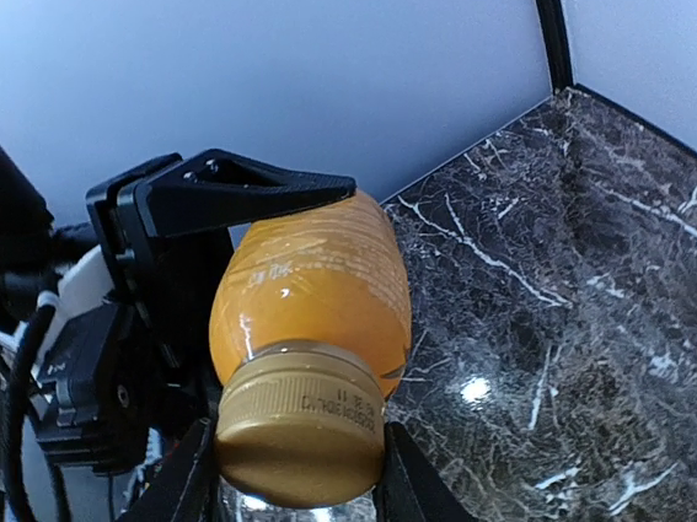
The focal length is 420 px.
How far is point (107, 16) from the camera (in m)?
0.402
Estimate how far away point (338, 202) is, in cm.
15.3
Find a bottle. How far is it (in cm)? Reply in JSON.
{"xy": [311, 324], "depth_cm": 10.3}
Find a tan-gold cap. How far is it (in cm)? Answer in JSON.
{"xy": [300, 426], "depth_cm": 7.7}
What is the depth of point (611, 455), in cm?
25.4
